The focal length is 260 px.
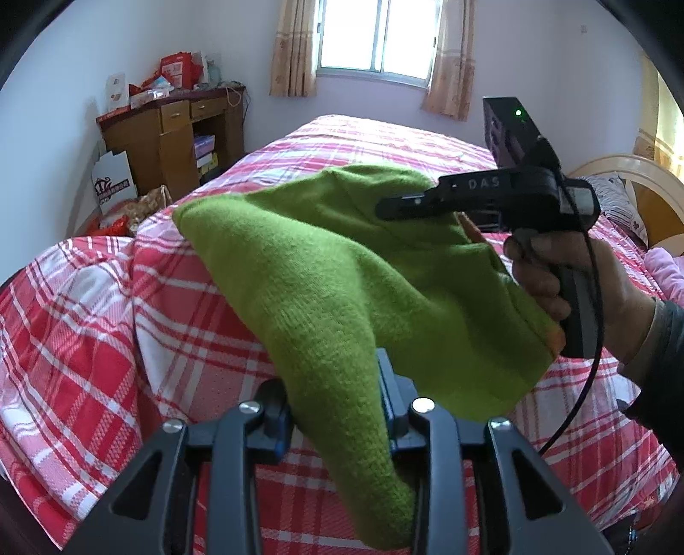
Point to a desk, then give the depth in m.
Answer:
[172, 127], 1.019 m

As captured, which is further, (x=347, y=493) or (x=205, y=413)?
(x=205, y=413)

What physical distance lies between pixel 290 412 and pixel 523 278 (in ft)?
0.567

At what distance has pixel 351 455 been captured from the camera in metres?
0.068

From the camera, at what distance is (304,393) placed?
0.080 m

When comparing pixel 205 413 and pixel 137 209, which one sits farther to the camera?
pixel 137 209

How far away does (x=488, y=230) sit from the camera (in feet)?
0.655

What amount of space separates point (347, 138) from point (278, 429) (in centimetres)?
76.4

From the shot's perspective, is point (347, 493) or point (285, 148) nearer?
point (347, 493)

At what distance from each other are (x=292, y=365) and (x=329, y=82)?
7.343ft

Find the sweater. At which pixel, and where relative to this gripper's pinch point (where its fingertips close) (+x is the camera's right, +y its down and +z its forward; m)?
(342,272), offset (0.004, -0.042, -0.016)

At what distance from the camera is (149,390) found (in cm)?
12.9

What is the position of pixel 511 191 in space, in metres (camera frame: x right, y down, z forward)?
(0.104, -0.058, 0.119)

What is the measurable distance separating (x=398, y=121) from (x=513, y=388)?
7.146 ft

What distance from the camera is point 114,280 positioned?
0.602ft

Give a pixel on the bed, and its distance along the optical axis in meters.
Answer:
[128,334], 0.142 meters

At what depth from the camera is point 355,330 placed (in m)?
0.093

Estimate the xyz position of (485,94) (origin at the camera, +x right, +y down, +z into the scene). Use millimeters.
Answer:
(1216, -1569, 1379)

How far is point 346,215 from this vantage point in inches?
7.87

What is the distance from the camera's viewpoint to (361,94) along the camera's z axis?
163.5 cm
